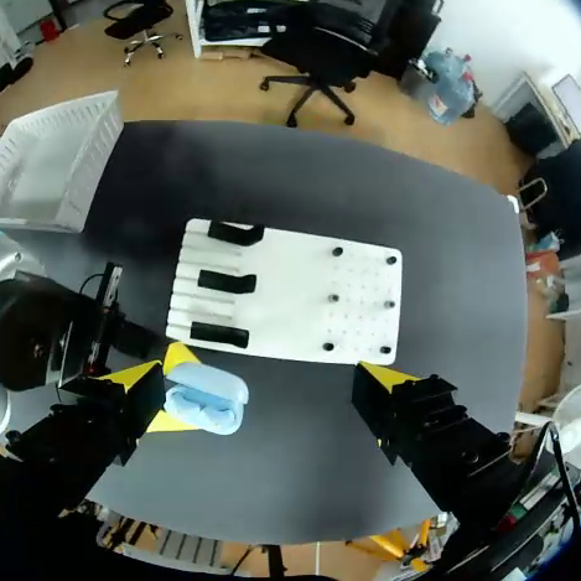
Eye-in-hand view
Q1. Work out how far the flat white rectangular board is from the camera's viewpoint.
[A] 32.1 cm
[B] 99.7 cm
[C] 56.6 cm
[D] 175.8 cm
A1. [A] 32.1 cm

Q2. Width of the flat white rectangular board please.
[A] 8.9 cm
[B] 28.9 cm
[C] 16.1 cm
A2. [C] 16.1 cm

